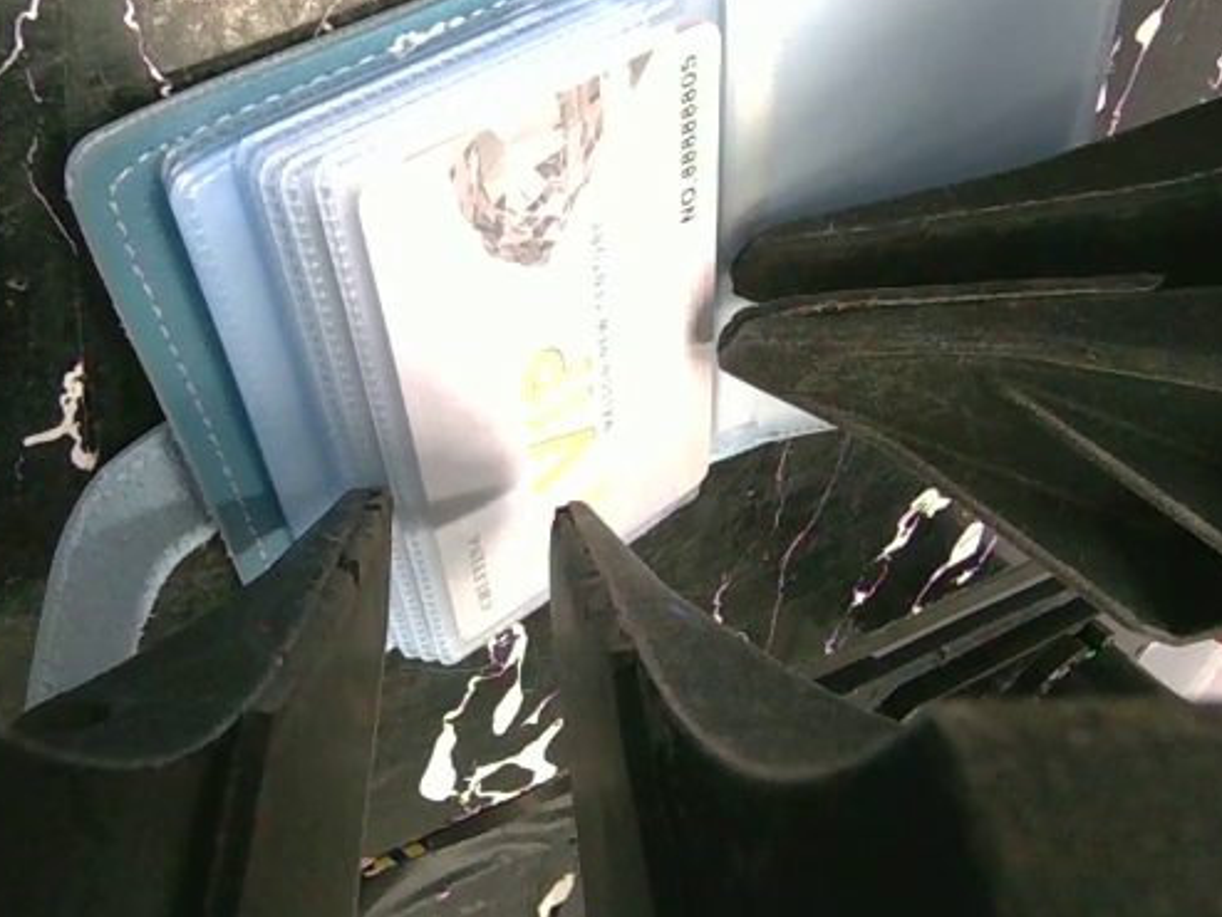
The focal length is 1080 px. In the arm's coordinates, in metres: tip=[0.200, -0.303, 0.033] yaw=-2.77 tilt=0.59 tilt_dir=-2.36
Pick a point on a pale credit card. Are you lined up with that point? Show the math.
Pale credit card: pixel (541, 221)
Where the gripper would land: (452, 504)
Gap right in the picture ~ 0.014 m
Gap up in the picture ~ 0.041 m
Picture right, in the arm's axes = (cos(yaw), sin(yaw)) = (cos(-2.77), sin(-2.77)) = (-0.932, -0.363)
Picture up, in the arm's axes = (-sin(yaw), cos(yaw)) = (0.363, -0.932)
Move = gap right * picture right + gap up * picture up = 0.014 * (-0.932, -0.363) + 0.041 * (0.363, -0.932) = (0.002, -0.043) m
Target = tip + move = (0.200, -0.303) + (0.002, -0.043) = (0.202, -0.346) m
Distance to move = sqrt(0.002**2 + (-0.043)**2) = 0.043 m
Lined up (within 0.02 m)? 0.043 >= 0.02, so no
